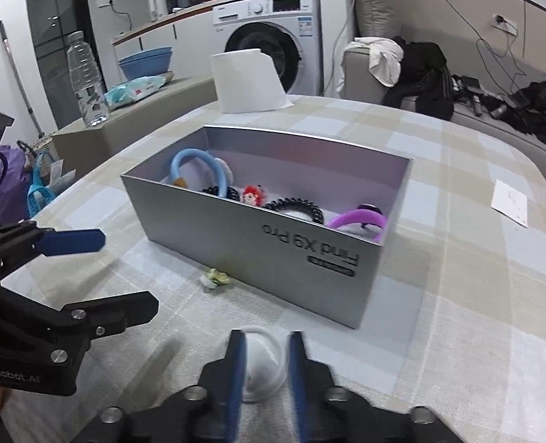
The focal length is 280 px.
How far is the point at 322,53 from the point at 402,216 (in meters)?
1.324

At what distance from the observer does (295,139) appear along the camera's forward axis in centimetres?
20.7

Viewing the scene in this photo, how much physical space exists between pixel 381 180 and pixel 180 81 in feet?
2.446

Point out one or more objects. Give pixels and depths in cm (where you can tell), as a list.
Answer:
- black coil hair tie [297, 207]
- red trinket [254, 196]: 22.6 cm
- washing machine [270, 35]: 118.8 cm
- purple bracelet [356, 217]
- paper slip [512, 196]
- water bottle [86, 80]

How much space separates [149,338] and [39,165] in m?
0.420

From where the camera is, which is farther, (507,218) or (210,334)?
(507,218)

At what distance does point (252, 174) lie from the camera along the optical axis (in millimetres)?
250

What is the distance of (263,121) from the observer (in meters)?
0.436

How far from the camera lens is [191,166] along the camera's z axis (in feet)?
0.802

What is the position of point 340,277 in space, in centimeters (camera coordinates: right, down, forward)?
(3.2, 2.6, 12.6)

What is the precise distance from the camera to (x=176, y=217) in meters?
0.173

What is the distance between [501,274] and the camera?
0.163 meters

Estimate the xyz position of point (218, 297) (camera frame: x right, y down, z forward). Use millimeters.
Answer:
(-34, 47, 168)

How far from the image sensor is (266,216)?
0.130 m

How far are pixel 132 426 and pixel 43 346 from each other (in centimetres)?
5.7

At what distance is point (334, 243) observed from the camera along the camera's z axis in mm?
117

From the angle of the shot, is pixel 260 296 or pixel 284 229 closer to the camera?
pixel 284 229

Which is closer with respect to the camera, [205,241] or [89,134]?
[205,241]
